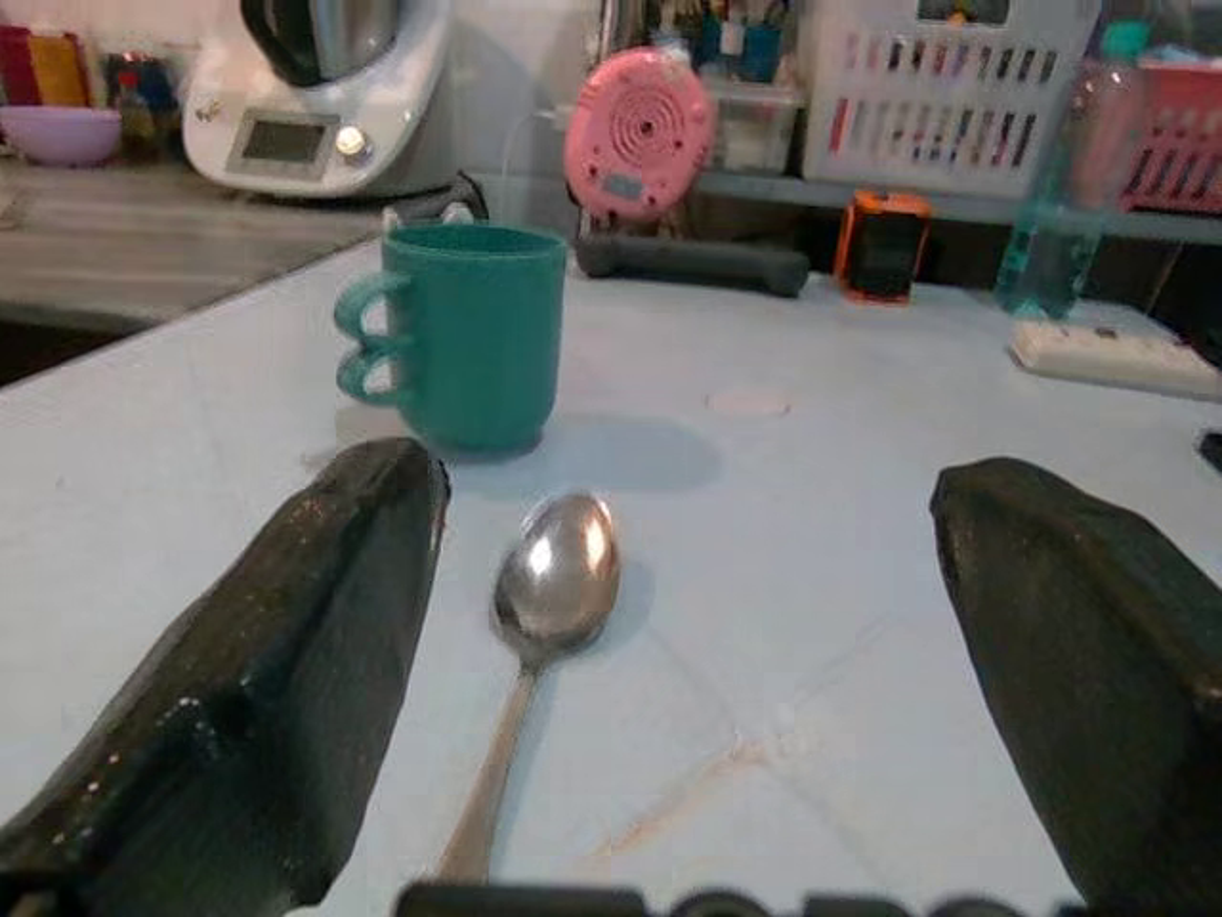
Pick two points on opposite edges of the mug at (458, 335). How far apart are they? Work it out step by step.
True span ≈ 9.0 cm
Edges: (339, 328), (560, 342)
Span in the image = sqrt((560 - 339)^2 + (342 - 328)^2) = 221 px
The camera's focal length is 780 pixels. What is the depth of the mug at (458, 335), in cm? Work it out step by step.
Distance from the camera = focal length * true span / span in the image = 780 * 9.0 / 221 = 31.8 cm
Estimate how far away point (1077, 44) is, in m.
0.632
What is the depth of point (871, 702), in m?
0.225
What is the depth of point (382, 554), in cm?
7.7
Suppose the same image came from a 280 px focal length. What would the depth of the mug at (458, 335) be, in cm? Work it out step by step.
Distance from the camera = focal length * true span / span in the image = 280 * 9.0 / 221 = 11.4 cm
